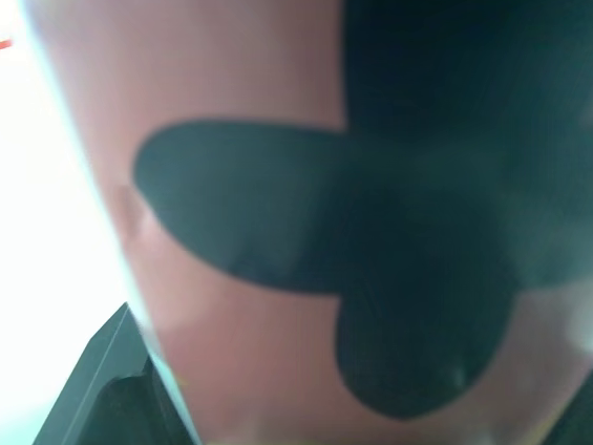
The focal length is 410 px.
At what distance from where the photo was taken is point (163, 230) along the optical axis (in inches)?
2.20

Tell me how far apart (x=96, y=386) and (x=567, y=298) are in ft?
0.232

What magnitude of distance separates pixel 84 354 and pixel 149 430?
16mm

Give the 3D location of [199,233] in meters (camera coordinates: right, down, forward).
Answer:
(-0.013, 0.001, 0.055)

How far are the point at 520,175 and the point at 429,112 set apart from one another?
0.047ft

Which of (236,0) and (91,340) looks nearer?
(236,0)

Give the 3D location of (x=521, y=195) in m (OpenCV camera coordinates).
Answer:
(0.028, -0.003, 0.050)

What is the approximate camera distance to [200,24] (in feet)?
0.143

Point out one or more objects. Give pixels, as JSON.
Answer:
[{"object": "tube", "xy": [359, 245]}]

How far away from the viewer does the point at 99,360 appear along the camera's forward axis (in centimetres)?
6.3

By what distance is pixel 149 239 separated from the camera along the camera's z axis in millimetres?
57

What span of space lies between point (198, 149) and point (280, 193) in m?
0.011

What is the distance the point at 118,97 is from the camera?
0.050 m

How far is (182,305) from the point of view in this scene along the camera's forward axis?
2.36 inches

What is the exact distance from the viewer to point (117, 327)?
0.068m

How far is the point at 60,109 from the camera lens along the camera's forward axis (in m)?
0.056
